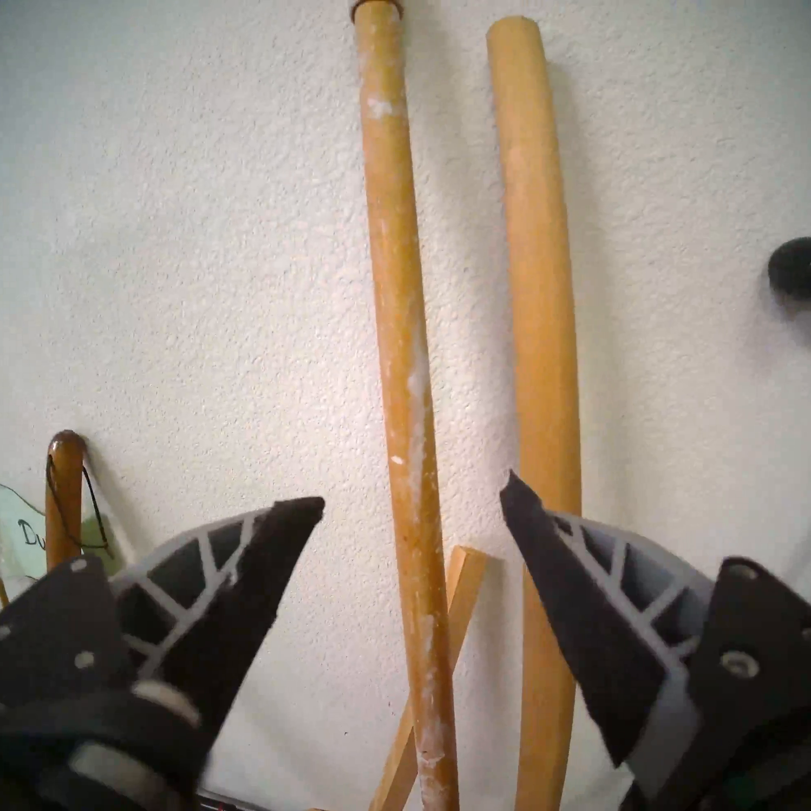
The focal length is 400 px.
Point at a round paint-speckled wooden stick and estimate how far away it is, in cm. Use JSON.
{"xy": [384, 105], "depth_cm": 17.4}
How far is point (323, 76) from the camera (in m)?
0.217
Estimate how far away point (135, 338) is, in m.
0.287
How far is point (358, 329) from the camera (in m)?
0.259
